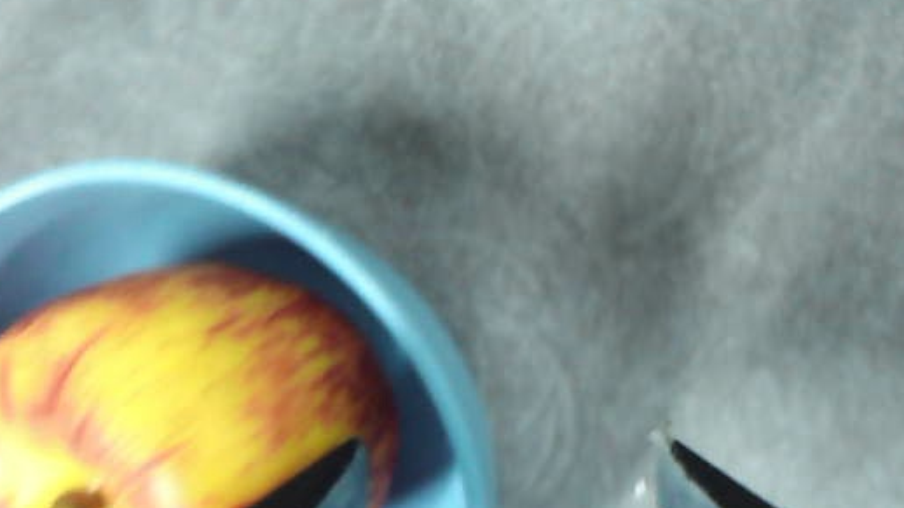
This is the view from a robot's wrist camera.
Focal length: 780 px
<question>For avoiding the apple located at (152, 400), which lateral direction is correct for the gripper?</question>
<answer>Right</answer>
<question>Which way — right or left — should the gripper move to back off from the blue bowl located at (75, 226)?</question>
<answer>Right</answer>
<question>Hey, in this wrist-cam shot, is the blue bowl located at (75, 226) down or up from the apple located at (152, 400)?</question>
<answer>Up</answer>
